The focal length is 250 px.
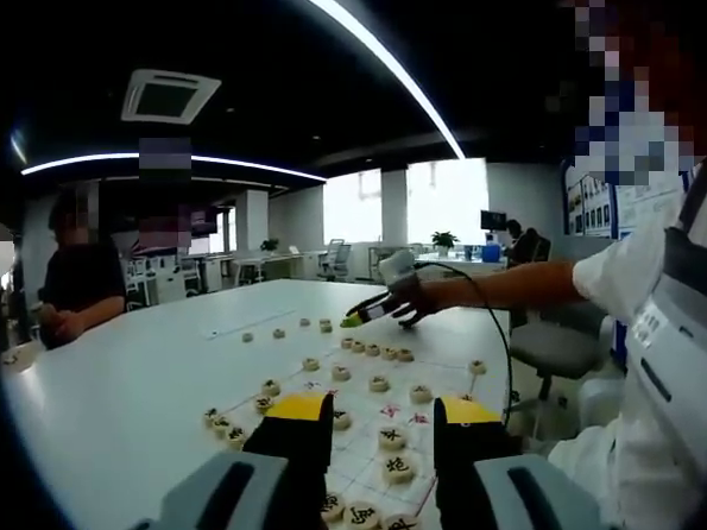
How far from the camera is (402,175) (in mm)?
4933

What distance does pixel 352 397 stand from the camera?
0.940ft

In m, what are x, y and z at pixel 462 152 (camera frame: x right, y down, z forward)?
(1.905, -2.051, 3.865)

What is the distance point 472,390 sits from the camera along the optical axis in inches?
10.64

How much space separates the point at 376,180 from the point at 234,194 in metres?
3.988

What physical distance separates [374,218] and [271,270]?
247.2 centimetres

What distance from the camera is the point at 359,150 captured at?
4.470 metres

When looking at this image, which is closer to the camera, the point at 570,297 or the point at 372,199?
the point at 570,297

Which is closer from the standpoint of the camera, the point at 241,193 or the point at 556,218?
the point at 556,218

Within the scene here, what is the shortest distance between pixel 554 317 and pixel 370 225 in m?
4.706

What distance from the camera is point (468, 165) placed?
410.7 centimetres

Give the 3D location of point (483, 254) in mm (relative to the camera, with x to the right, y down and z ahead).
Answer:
(1213, -109, 2136)

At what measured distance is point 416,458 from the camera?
0.173 m

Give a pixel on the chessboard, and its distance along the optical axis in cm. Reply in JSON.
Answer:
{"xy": [359, 449], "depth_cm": 19.2}

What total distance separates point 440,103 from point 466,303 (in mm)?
3230

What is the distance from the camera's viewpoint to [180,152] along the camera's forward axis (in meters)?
3.079

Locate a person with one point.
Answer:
(79, 279)

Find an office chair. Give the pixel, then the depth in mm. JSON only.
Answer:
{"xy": [560, 345], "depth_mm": 706}

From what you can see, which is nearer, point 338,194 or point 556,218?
point 556,218

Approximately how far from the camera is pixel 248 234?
6208 mm

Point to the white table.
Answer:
[132,380]
